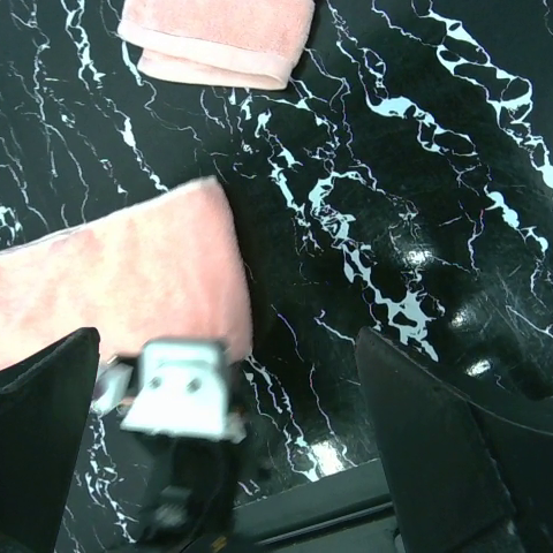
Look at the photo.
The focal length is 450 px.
How far to go forward till I'm level with the towel at (218, 43)? Answer in a sentence.
=> It's 31.1 cm.
How far left/right must the TCP travel to sit in line with the towel at (218, 43)? Tell me briefly.
=> Best guess: 0.8 cm left.
